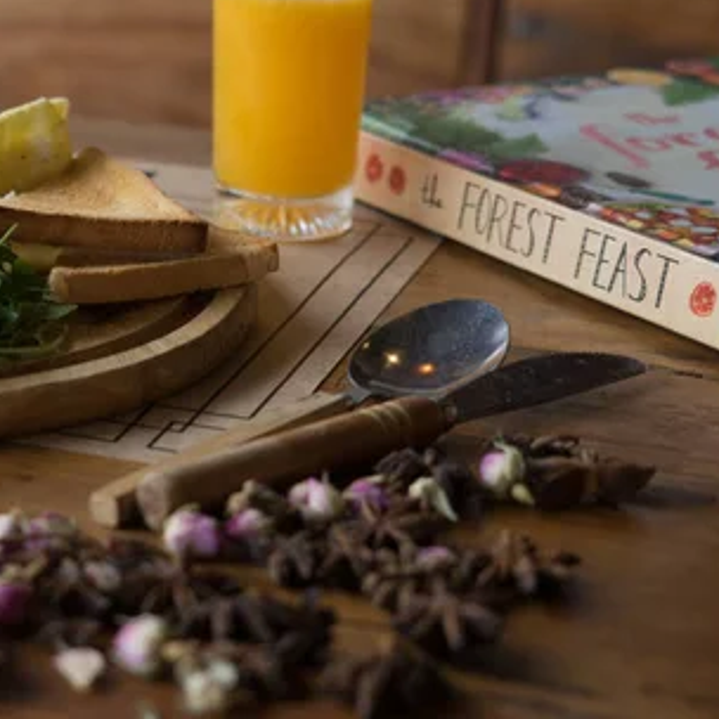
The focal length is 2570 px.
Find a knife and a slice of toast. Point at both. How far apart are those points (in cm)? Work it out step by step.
Knife: at (374, 429), depth ≈ 74.6 cm
Slice of toast: at (91, 211), depth ≈ 87.0 cm
Difference in the image plane ≈ 10.4 cm
Depth difference = 87.0 - 74.6 = 12.4 cm
Distance = sqrt(difference in the image plane^2 + depth difference^2) = sqrt(10.4^2 + 12.4^2) = 16.2 cm
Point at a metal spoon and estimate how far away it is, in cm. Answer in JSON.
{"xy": [372, 370], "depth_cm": 80.5}
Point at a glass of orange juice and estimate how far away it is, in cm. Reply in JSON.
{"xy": [289, 83], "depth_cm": 95.1}
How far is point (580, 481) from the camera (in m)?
0.73
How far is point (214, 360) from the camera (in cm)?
82.6
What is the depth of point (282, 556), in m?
0.69
